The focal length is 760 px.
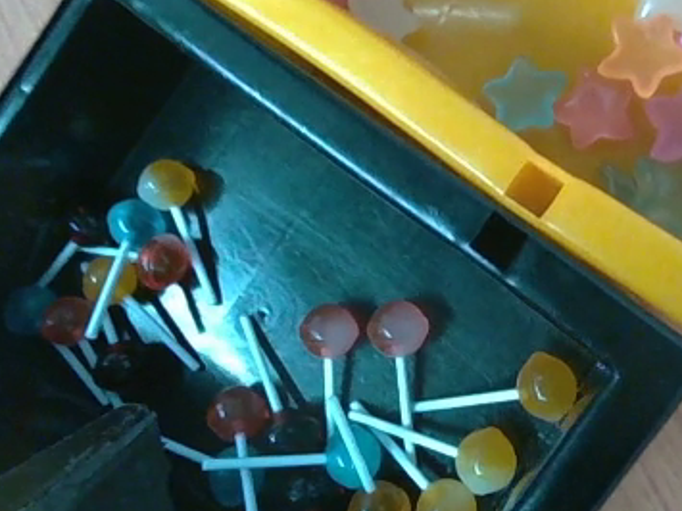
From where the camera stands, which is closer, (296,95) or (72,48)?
(296,95)

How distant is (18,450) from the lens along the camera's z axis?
0.621 ft

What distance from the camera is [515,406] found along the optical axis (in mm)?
184

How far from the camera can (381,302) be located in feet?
0.657

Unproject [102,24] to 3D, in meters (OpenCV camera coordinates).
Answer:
(-0.061, -0.060, 0.199)

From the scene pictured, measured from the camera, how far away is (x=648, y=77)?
17.6 cm

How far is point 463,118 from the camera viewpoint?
0.120m

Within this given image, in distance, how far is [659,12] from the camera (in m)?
0.177

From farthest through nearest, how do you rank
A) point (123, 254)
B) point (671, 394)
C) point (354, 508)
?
point (123, 254), point (354, 508), point (671, 394)

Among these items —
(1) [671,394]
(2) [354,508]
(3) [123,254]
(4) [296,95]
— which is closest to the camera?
(1) [671,394]

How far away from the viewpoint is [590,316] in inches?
4.34

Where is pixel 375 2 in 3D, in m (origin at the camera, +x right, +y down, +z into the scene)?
(0.010, -0.069, 0.201)

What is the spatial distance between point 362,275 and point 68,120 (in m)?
0.090

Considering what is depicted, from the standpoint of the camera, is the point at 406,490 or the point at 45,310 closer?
the point at 406,490

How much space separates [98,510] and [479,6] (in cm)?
15.8

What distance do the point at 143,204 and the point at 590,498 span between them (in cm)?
15.1

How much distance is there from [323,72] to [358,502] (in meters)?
0.108

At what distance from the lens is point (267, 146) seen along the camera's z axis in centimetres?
21.6

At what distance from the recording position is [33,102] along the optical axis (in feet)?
0.647

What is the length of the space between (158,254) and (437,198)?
112 millimetres

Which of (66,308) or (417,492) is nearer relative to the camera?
(417,492)

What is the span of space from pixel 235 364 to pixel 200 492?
0.033m

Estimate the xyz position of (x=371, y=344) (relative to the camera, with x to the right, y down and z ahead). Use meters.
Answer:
(0.009, 0.023, 0.199)
